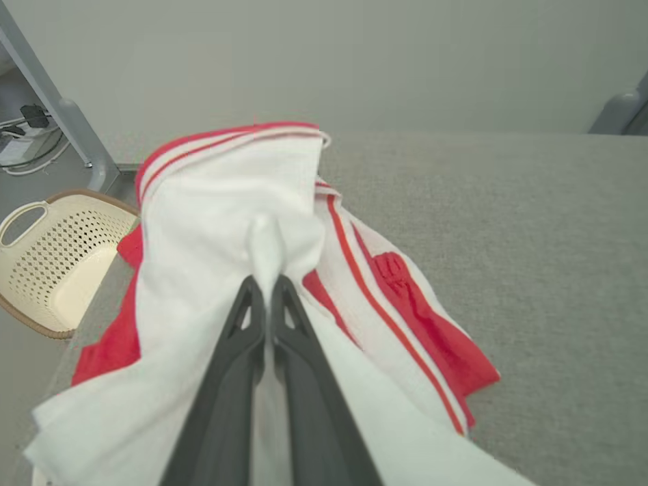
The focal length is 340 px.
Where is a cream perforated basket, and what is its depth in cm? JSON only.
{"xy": [57, 260], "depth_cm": 66.5}
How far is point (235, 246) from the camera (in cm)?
11.8
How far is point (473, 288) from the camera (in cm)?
18.4
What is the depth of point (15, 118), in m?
1.188
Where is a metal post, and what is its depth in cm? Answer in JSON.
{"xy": [57, 102], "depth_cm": 68.0}
